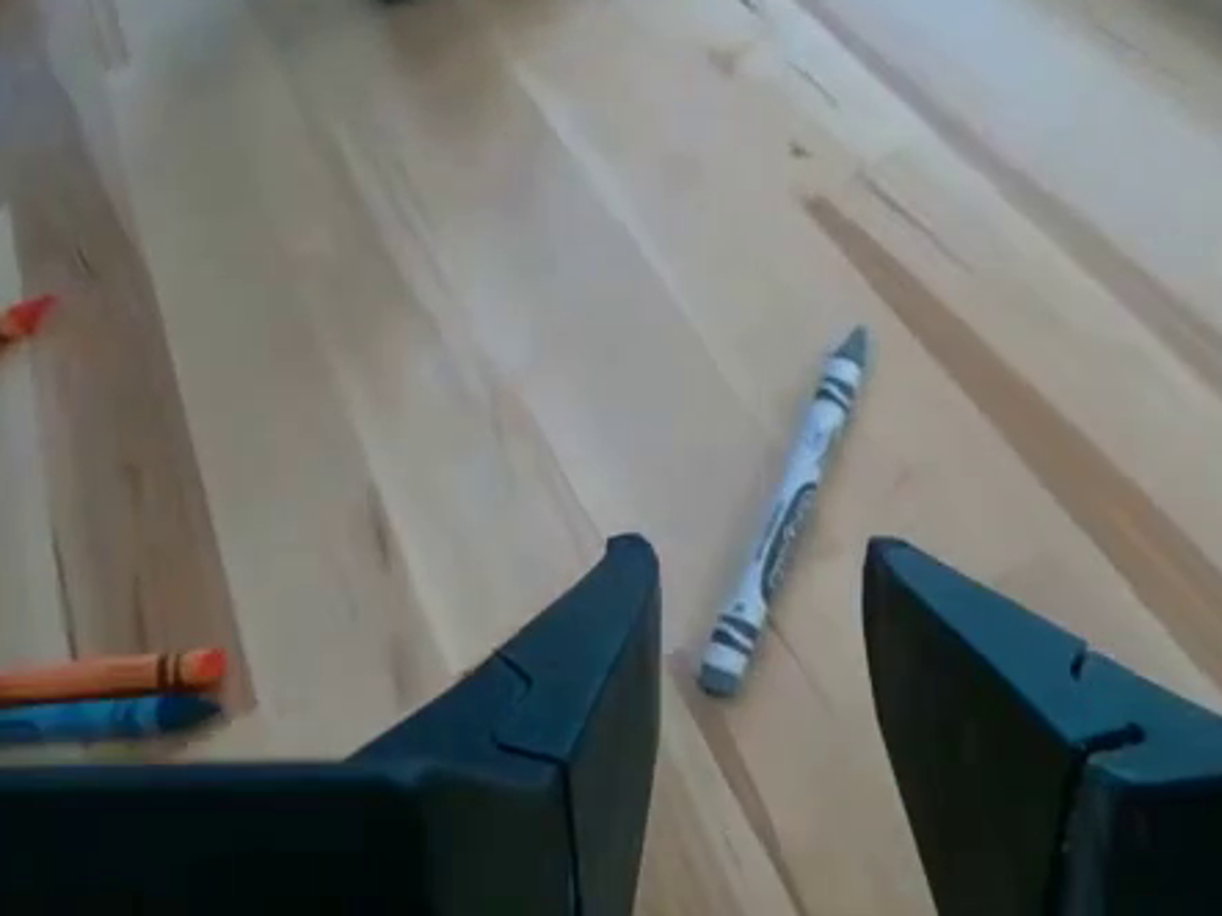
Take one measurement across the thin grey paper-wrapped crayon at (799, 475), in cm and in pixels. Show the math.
Physical span ≈ 9.3 cm
Edges: (712, 692), (860, 327)
Span in pixels = √((860 - 712)² + (692 - 327)²) = 394 px
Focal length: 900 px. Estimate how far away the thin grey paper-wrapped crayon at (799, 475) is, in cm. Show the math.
Distance = focal length · physical span / span in pixels = 900 · 9.3 / 394 = 21.2 cm
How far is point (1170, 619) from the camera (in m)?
0.176
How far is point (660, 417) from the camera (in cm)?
22.2
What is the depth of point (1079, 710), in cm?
6.5
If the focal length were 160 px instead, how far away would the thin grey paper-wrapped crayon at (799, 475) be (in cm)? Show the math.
Distance = focal length · physical span / span in pixels = 160 · 9.3 / 394 = 3.8 cm
